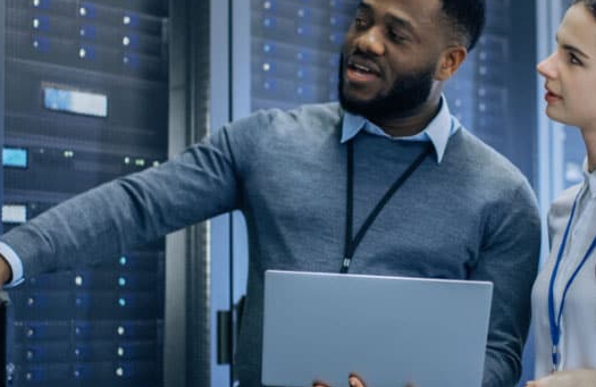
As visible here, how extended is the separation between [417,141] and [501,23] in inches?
68.9

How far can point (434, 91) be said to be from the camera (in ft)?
6.13

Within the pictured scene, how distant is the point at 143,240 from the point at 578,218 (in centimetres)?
75

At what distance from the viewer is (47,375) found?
6.97ft

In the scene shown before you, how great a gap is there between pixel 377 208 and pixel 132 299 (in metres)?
0.77

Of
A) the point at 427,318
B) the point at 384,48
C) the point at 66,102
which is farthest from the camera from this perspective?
the point at 66,102

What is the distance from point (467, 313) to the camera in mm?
1492

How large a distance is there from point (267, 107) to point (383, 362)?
3.82ft

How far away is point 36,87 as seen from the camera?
2101 millimetres

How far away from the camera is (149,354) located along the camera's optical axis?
230 centimetres

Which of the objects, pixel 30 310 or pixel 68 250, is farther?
pixel 30 310

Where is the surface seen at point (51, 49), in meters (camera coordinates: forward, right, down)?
(2.14, -0.52, -0.31)

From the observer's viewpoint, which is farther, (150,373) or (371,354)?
(150,373)

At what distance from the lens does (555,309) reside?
5.34ft

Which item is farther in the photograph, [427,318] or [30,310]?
[30,310]

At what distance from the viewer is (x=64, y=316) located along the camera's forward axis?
7.07ft

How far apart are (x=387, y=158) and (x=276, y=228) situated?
0.80 feet

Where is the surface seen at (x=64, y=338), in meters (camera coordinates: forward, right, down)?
(2.15, -0.50, 0.31)

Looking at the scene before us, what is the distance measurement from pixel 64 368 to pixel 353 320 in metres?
0.90

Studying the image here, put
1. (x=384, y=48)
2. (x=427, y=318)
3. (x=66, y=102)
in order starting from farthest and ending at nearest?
1. (x=66, y=102)
2. (x=384, y=48)
3. (x=427, y=318)

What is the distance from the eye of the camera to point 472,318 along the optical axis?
149cm

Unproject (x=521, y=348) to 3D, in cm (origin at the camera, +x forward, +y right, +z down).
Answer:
(179, 40, 28)

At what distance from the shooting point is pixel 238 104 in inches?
93.2
